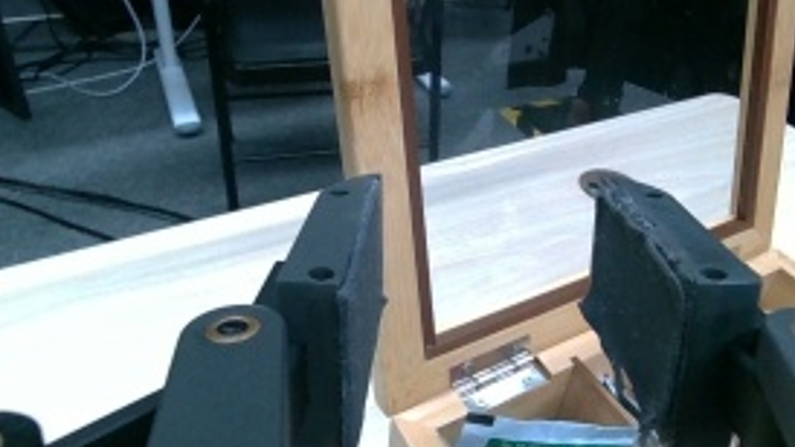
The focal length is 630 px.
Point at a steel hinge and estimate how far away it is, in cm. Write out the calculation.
Position in the image: (503, 372)
Opposite edges: (487, 352), (508, 400)
Size in the image = √((508 - 487)² + (400 - 352)²) = 52 px
Actual size ≈ 2.0 cm
Distance from the camera = focal length × actual size / size in the image = 630 × 2.0 / 52 = 24.2 cm
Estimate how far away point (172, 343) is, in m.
0.34
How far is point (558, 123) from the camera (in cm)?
24.7
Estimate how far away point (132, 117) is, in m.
1.67
